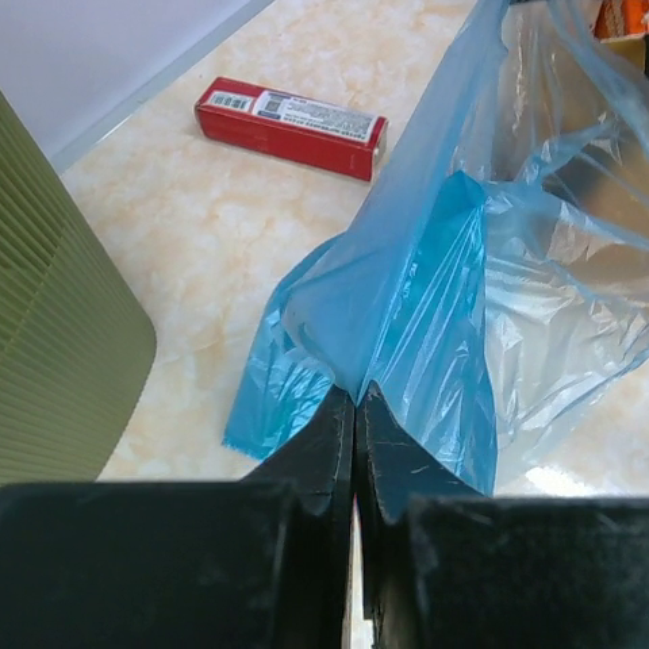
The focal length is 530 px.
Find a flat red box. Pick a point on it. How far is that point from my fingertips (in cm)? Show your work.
Where the fingertips would meet: at (356, 393), depth ≈ 14.9 cm
Flat red box: at (292, 125), depth ≈ 50.8 cm
Forward = object depth − fingertip depth = 50.8 − 14.9 = 35.9 cm
Right of the fingertips ≈ -5.9 cm
Down from the fingertips ≈ -21.2 cm
Distance = √(forward² + right² + down²) = √(35.9² + (-5.9)² + (-21.2)²) = 42.1 cm
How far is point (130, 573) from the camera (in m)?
0.031
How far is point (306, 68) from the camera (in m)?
0.599
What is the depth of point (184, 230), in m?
0.517
